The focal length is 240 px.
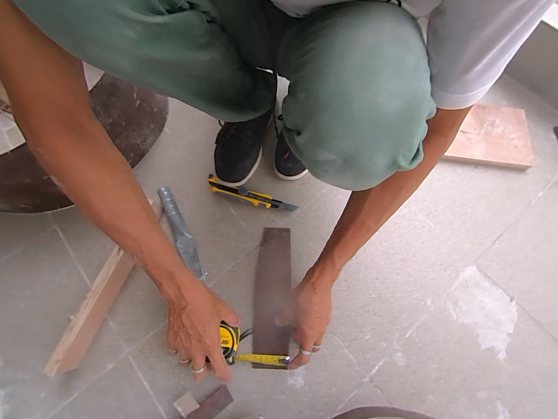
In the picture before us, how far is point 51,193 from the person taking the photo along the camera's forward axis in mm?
460

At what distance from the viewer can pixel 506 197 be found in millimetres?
519

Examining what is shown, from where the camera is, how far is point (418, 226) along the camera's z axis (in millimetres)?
504

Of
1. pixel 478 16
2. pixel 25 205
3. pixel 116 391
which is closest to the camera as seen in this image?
pixel 478 16

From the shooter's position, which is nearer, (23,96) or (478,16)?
(478,16)

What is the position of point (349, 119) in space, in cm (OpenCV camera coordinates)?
(4.5, -5.8, 15.5)

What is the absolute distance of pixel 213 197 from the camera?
0.518 meters

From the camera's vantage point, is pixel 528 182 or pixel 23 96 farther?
pixel 528 182

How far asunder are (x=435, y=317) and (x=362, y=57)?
48.7 cm

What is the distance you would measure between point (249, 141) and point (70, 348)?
0.470m

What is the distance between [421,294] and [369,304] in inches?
4.13

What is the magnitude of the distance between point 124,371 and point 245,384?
0.213 metres

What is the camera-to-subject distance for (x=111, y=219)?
28.4cm

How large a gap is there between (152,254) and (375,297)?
394 millimetres

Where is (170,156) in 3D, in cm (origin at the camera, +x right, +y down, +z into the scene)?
(-24.9, -12.1, 55.6)

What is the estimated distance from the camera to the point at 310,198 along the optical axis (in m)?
0.522

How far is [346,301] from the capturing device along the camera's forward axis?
1.518 feet

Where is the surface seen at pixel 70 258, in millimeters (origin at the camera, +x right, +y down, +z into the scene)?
(-415, 98, 481)

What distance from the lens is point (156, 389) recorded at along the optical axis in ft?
1.364

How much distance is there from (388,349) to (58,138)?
0.563 meters

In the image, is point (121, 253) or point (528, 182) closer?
point (121, 253)

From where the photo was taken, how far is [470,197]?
20.43 inches

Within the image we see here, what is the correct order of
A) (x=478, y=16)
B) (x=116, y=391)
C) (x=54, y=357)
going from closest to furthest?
1. (x=478, y=16)
2. (x=54, y=357)
3. (x=116, y=391)
